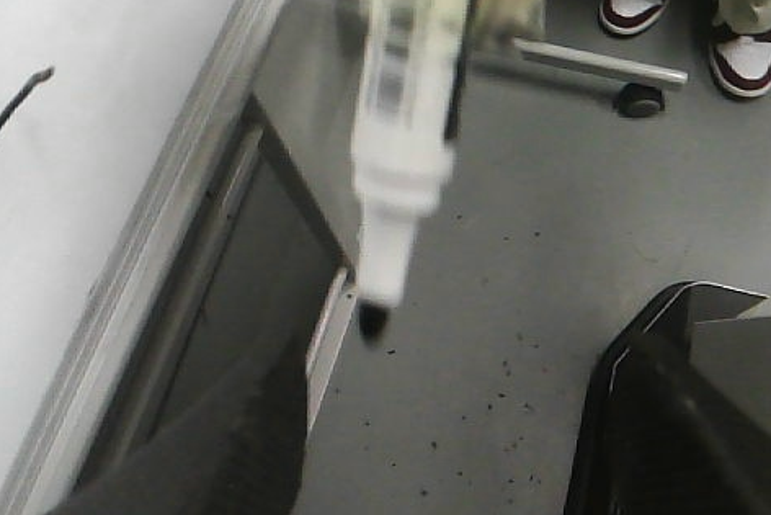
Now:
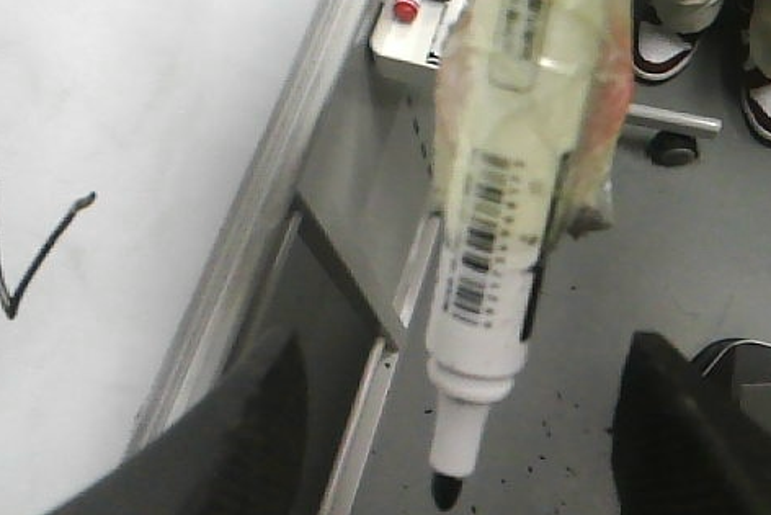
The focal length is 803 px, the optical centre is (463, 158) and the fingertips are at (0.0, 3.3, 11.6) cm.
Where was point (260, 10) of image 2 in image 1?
out of view
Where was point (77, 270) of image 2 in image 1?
[32, 143]
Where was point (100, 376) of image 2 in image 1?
[51, 250]
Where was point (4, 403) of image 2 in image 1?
out of view
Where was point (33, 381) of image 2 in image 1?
out of view
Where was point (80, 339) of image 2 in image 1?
[34, 211]
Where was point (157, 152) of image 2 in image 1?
[116, 34]
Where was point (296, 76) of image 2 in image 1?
out of view
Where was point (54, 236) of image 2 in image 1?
[11, 107]
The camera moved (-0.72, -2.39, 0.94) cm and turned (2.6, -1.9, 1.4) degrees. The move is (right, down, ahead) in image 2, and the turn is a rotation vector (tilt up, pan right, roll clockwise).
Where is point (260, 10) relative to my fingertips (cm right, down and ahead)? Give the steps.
Same point in image 1: out of view, so can't triangulate
Depth by eye: about 30.0 cm
Right of the camera = (x - centre x) * depth / focal length = (260 - 463) * 30.0 / 803 = -7.6 cm
Down from the camera = (y - centre y) * depth / focal length = (10 - 158) * 30.0 / 803 = -5.5 cm
Offset = (right, down, depth) - fingertips = (-7.6, -5.5, 30.0) - (0.0, 3.3, 11.6) = (-7.6, -8.8, 18.4) cm
Between the fingers? no
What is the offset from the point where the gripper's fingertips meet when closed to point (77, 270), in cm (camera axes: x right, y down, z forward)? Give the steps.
Same point in image 1: (32, 143)
Lens distortion: small
With the camera's turn undone = (32, 143) rotated by (-2.6, 1.9, -1.4) degrees = (66, 189)
Parallax in y = 189 - 270 = -81 px
Pixels from centre = 189 - 158 = 31 px
Depth = (focal length * move down - pixels from centre * move ahead) / parallax = (803 * (-2.39) - 31 * 0.94) / (-81) = (-1919.17 - 29.14) / (-81) = -1948.31 / (-81) = 24.1 cm
Right of the camera: about -11.4 cm
Down from the camera: about 3.3 cm
Offset = (right, down, depth) - fingertips = (-11.4, 3.3, 24.1) - (0.0, 3.3, 11.6) = (-11.4, 0.0, 12.5) cm
Between the fingers? no
